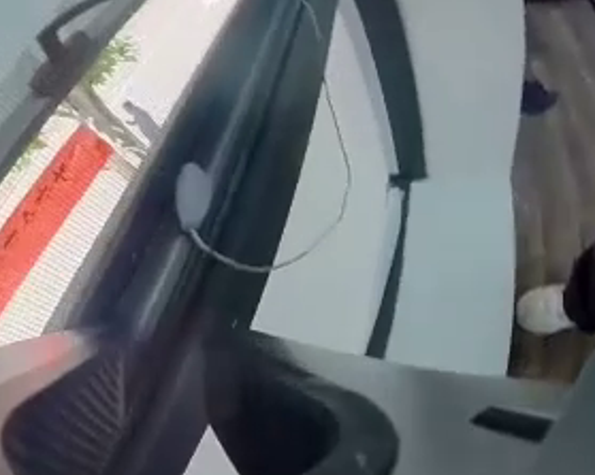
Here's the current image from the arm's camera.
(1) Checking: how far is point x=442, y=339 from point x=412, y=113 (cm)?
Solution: Approximately 58.4 cm
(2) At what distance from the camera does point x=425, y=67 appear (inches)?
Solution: Approximately 28.2 in
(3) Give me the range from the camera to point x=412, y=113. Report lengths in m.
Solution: Approximately 0.855 m
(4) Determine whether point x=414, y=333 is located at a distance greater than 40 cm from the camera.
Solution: Yes
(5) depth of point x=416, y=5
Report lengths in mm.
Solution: Approximately 581 mm
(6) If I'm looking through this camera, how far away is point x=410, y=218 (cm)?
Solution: Approximately 104.6 cm
